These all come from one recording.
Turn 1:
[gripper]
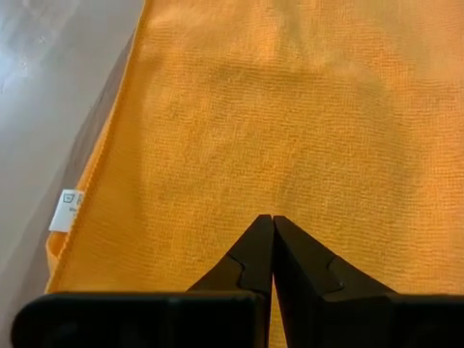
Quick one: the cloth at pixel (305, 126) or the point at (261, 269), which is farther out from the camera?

the cloth at pixel (305, 126)

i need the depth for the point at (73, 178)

17.0 cm

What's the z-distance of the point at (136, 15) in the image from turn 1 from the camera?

20.3 cm

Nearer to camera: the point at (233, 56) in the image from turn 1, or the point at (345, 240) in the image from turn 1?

the point at (345, 240) in the image from turn 1

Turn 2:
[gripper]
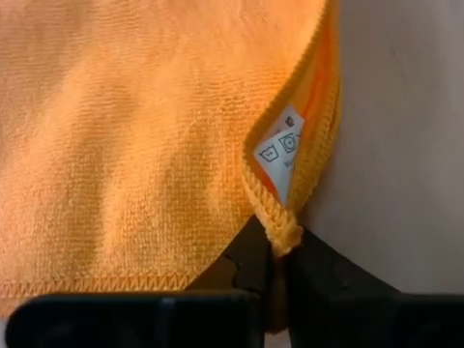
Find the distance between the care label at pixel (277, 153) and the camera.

11.0 cm

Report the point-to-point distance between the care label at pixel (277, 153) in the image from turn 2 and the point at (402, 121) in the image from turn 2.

5.2 cm

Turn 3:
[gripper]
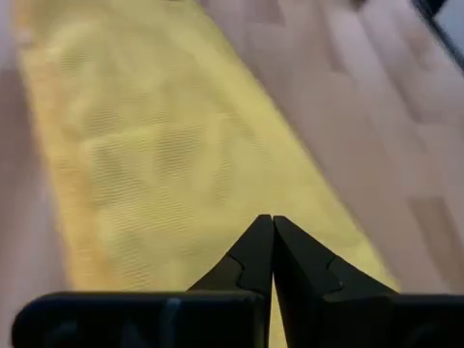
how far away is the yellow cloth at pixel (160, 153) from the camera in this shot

19.7 cm

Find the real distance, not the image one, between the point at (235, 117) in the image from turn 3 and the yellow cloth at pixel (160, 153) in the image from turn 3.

6.1 cm

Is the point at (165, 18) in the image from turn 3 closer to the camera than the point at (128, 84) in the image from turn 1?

no

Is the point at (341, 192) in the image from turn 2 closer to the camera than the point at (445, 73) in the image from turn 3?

yes

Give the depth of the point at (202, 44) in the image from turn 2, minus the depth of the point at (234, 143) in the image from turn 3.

-7.0 cm

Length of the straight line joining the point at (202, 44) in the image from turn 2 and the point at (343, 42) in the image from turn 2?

6.2 cm

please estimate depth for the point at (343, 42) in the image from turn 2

13.3 cm

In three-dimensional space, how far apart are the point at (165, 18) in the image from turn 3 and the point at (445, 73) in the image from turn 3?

27.9 cm

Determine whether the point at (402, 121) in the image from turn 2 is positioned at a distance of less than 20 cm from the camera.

yes

